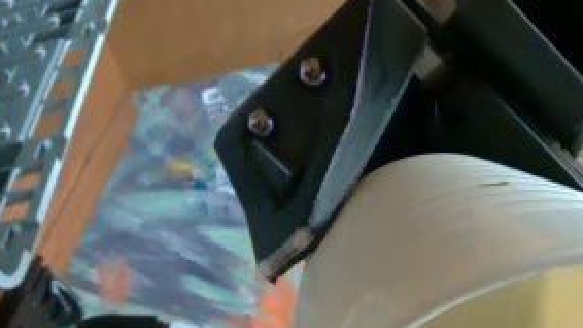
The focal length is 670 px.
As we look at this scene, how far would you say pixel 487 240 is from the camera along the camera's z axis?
0.273 feet

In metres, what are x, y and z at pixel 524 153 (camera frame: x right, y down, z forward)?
(0.064, -0.003, 0.186)

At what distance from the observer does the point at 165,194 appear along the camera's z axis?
108.8 centimetres

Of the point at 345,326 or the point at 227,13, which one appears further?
the point at 227,13

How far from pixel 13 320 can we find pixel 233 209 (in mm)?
544

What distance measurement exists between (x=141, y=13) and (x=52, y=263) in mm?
394

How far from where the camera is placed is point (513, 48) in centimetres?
18.4

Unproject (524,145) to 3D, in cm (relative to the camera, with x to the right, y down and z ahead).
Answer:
(6.4, -0.5, 18.5)

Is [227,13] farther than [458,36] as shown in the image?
Yes

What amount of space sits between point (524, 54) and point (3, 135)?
1.584 ft

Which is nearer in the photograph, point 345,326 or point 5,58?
point 345,326

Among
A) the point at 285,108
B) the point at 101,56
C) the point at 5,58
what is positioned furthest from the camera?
the point at 101,56

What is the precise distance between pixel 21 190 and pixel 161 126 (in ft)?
1.647

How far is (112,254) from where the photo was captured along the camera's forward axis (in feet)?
3.802

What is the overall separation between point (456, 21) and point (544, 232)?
123 mm

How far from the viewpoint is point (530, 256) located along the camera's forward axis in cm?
7.5

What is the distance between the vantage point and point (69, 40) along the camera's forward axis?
26.76 inches

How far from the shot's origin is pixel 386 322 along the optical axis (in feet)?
0.251

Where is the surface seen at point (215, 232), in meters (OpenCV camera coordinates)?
(-0.129, 0.114, 1.124)

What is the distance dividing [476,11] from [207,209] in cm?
94.1

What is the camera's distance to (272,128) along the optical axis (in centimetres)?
17.4

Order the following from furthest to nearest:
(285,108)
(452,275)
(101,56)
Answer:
(101,56) > (285,108) > (452,275)

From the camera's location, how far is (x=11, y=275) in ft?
1.502
